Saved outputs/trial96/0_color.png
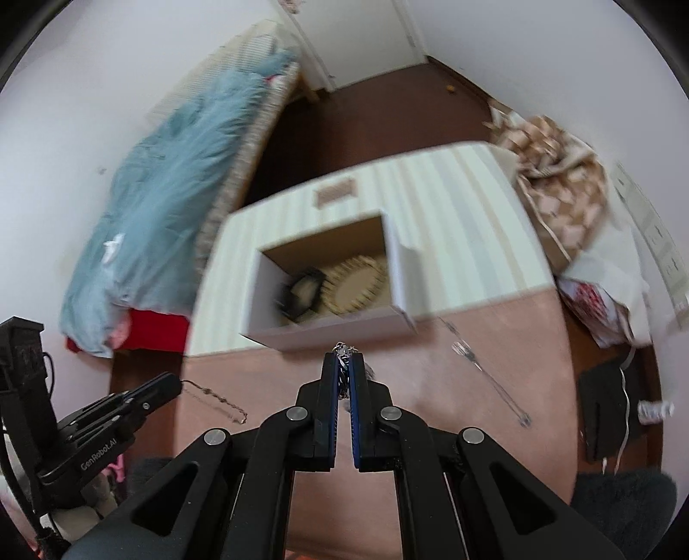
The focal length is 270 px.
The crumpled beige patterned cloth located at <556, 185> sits five hundred four millimetres from the camera.
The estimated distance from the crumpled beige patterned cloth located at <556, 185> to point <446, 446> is seven hundred eighty-one millimetres.
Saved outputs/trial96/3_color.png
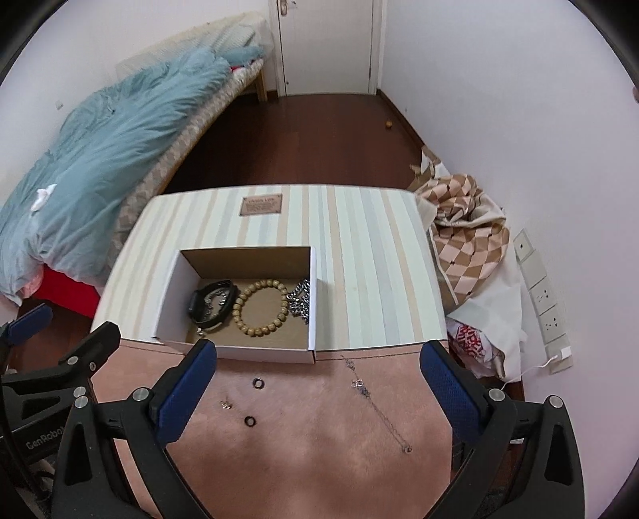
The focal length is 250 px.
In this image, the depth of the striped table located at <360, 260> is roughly three hundred fifty-one millimetres.
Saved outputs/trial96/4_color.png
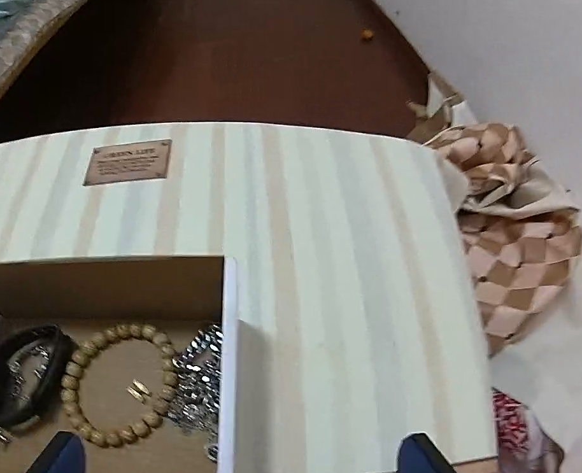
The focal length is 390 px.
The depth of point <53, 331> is two hundred seven millimetres.
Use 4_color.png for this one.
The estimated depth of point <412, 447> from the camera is ninety-four millimetres.
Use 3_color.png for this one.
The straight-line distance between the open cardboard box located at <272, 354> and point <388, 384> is one hundred thirty-nine millimetres.
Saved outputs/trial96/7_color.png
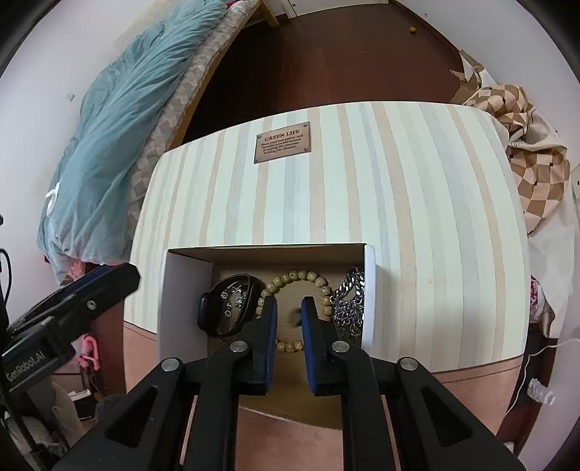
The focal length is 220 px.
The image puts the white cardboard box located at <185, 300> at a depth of two hundred three millimetres.
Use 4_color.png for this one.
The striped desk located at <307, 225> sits two hundred ninety-two millimetres from the camera.
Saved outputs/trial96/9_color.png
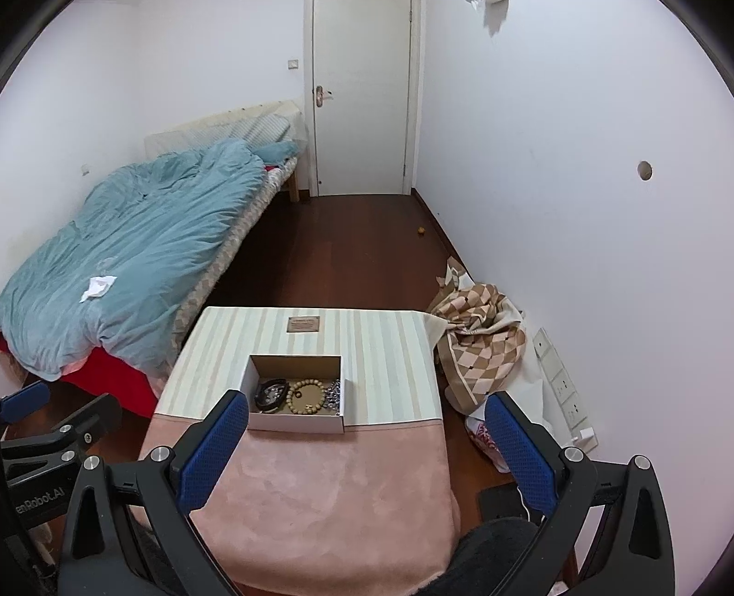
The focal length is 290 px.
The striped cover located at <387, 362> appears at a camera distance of five hundred sixty-seven millimetres.
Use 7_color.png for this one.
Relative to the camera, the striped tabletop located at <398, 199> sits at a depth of one hundred eighty-eight millimetres.
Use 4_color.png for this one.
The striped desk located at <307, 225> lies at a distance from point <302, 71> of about one thousand one hundred forty-three millimetres.
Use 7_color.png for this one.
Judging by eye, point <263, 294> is two hundred eight millimetres from the camera.
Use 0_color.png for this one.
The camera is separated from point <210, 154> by six hundred twenty-eight millimetres.
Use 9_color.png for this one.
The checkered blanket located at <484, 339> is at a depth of nine hundred nineteen millimetres.
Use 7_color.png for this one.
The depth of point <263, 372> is sixty-eight millimetres.
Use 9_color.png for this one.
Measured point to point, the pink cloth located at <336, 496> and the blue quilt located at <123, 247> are one thousand forty-eight millimetres apart.
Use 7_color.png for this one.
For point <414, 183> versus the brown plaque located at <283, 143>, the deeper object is the brown plaque located at <283, 143>.
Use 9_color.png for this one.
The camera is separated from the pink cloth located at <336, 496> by three hundred fifty-eight millimetres.
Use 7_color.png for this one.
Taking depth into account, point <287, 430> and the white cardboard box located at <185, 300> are one hundred seventy-two millimetres apart.
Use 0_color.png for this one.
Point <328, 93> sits one thousand eight hundred seventy millimetres from the camera.
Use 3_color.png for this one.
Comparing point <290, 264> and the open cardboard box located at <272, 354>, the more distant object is point <290, 264>.
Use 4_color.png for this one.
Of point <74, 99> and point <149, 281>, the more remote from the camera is point <74, 99>.
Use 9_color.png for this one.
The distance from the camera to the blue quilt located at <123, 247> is seven hundred forty-five millimetres.
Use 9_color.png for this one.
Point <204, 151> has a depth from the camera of one thousand six hundred fifty-two millimetres.
